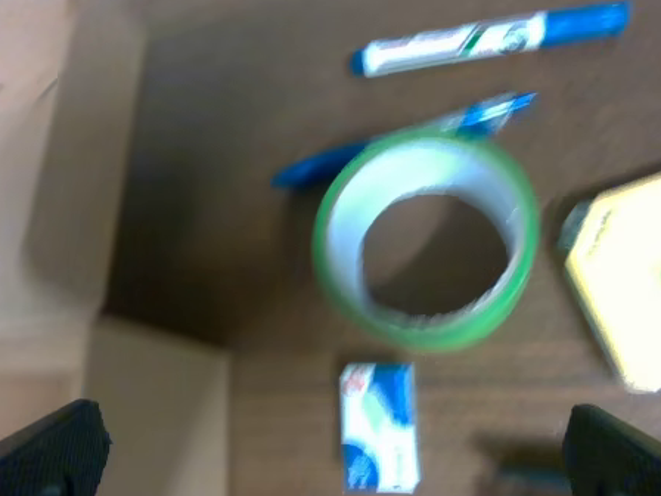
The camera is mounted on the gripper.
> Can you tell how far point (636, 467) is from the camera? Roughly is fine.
Estimated at 7 cm.
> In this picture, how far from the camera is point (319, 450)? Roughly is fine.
Roughly 23 cm from the viewpoint.
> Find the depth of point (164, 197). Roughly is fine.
Roughly 30 cm from the viewpoint.
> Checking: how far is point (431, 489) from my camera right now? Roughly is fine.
21 cm or so.
